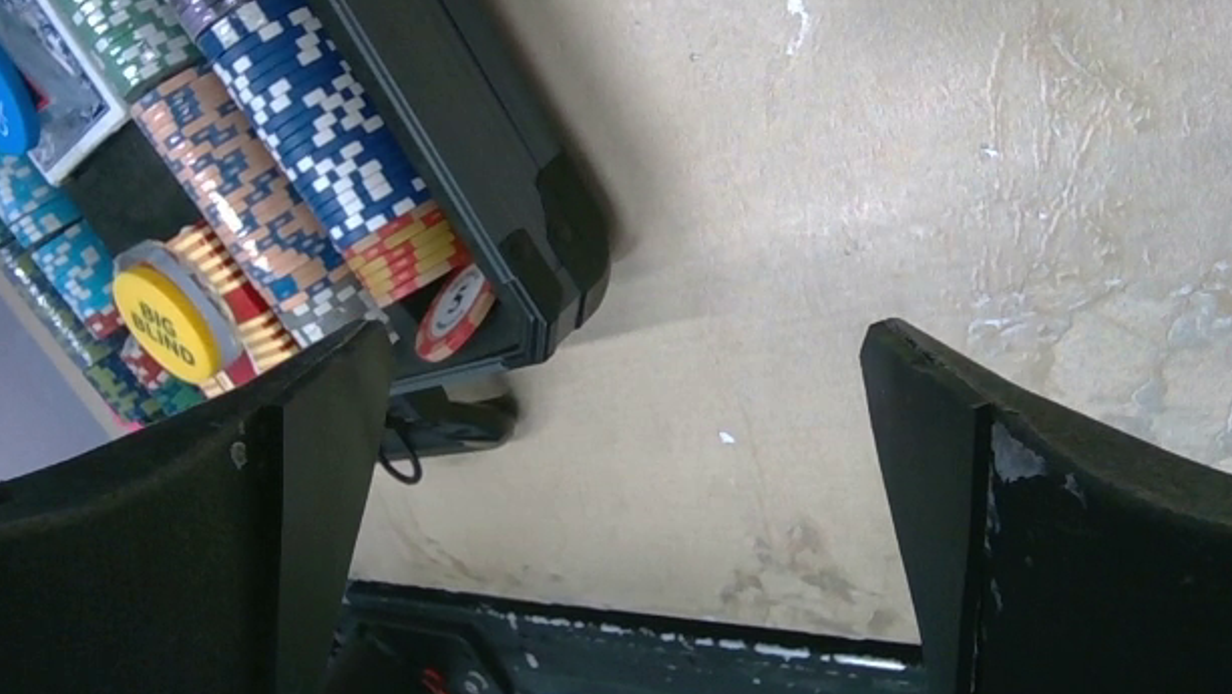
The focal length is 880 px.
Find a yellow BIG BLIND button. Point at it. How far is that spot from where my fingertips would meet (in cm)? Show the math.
Where the fingertips would meet: at (625, 337), depth ~ 15.0 cm
Yellow BIG BLIND button: at (159, 312), depth ~ 31.2 cm
Ahead = object depth - fingertip depth = 31.2 - 15.0 = 16.2 cm
Right of the fingertips ~ -17.0 cm
Down from the fingertips ~ 0.8 cm
Total distance = sqrt(ahead**2 + right**2 + down**2) = sqrt(16.2**2 + (-17.0)**2 + 0.8**2) = 23.5 cm
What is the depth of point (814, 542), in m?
0.312
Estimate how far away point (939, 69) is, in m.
0.205
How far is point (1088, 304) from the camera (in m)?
0.215
